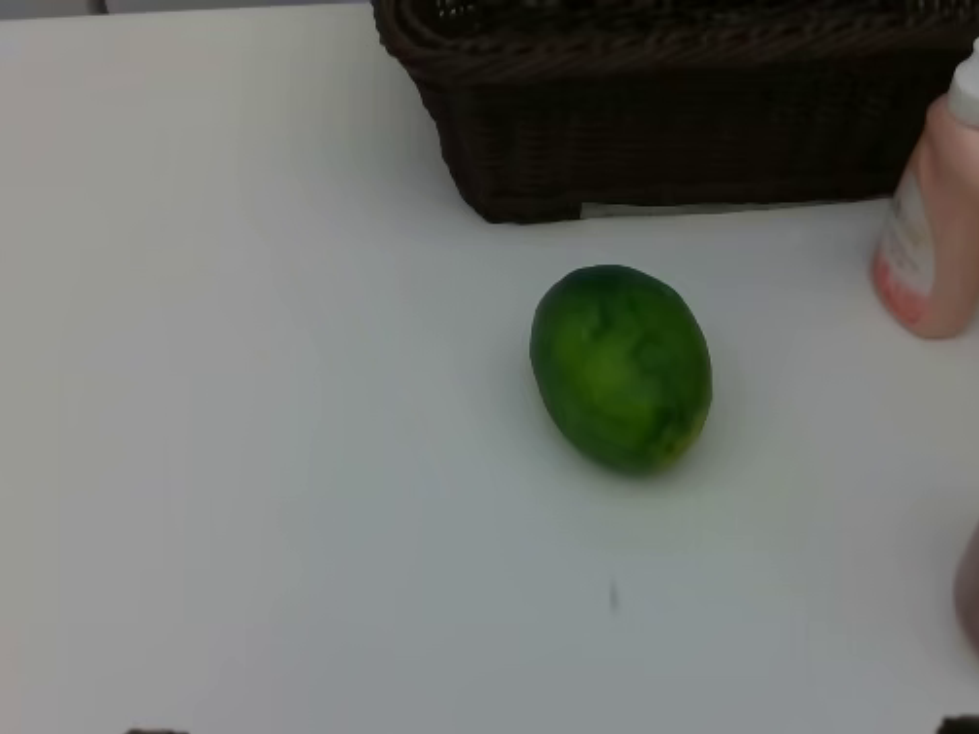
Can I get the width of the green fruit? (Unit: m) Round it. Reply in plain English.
For the green fruit, the width is 0.06 metres.

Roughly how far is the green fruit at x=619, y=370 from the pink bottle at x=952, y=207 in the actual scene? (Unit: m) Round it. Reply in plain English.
The green fruit and the pink bottle are 0.14 metres apart.

